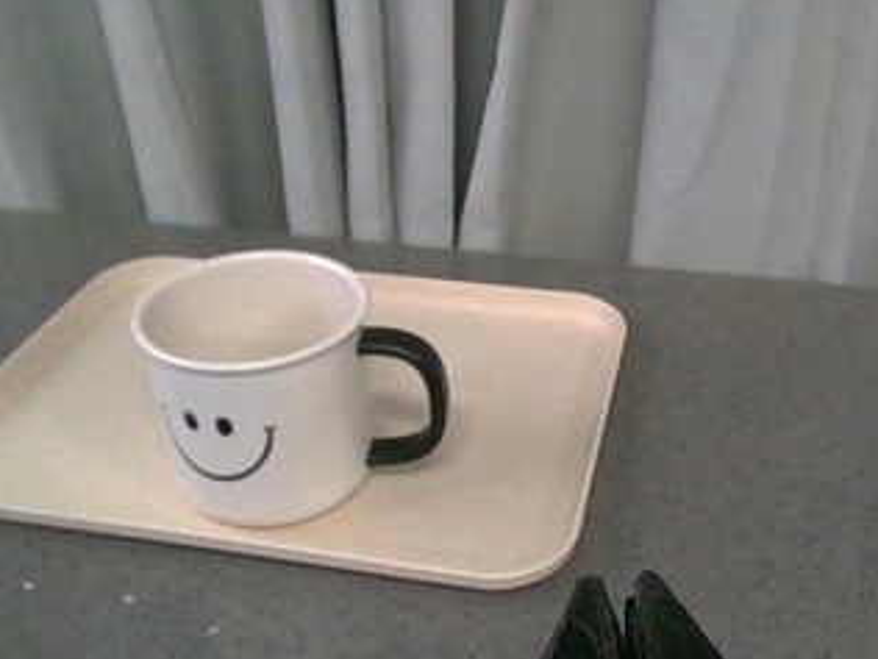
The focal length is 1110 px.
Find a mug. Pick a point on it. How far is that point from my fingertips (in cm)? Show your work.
Where the fingertips would meet: at (618, 609), depth ≈ 10.0 cm
Mug: at (298, 424), depth ≈ 44.0 cm
Forward = object depth − fingertip depth = 44.0 − 10.0 = 34.0 cm
Right of the fingertips ≈ -10.0 cm
Down from the fingertips ≈ 0.3 cm
Distance = √(forward² + right² + down²) = √(34.0² + (-10.0)² + 0.3²) = 35.4 cm
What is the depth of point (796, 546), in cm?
46.3
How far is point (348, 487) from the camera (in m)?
0.485
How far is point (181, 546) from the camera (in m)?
0.466
